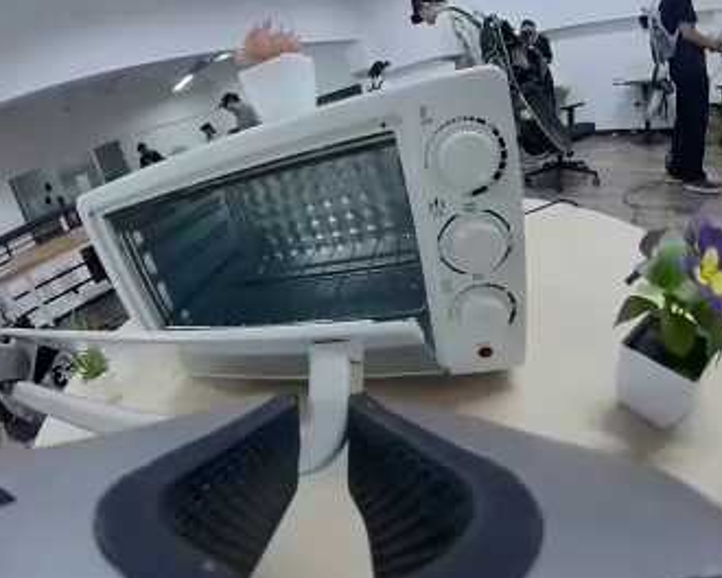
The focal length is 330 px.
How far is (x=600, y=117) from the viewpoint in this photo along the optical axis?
11.036 ft

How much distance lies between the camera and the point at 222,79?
456.9cm

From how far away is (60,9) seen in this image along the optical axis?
160.9cm

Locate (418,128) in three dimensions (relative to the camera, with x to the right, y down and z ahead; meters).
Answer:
(0.040, -0.103, 0.198)

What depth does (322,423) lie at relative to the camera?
0.11 m

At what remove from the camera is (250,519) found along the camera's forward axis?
0.09 meters

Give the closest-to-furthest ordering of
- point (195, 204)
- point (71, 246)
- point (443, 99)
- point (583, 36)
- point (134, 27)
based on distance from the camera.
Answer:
point (443, 99)
point (195, 204)
point (71, 246)
point (134, 27)
point (583, 36)

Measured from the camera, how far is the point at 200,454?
0.232 feet

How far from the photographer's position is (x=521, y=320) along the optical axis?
10.42 inches

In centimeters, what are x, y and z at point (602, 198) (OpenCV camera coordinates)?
(192.5, -64.5, 227.3)

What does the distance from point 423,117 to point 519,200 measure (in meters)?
0.09

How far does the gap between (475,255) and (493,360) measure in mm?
109

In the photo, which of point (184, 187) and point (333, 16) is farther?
point (333, 16)

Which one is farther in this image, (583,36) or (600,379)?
(583,36)

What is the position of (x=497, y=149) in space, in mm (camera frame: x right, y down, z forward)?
(91, -88, 197)

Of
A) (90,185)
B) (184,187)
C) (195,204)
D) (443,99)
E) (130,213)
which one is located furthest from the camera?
(90,185)

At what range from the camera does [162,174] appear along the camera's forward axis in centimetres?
24.1

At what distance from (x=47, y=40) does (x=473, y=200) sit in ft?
12.60

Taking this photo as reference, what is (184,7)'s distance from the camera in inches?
98.48

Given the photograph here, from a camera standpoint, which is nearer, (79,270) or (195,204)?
(195,204)

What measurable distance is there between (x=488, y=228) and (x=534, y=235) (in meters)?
0.38

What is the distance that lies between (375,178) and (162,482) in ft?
1.50

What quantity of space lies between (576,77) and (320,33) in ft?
11.79
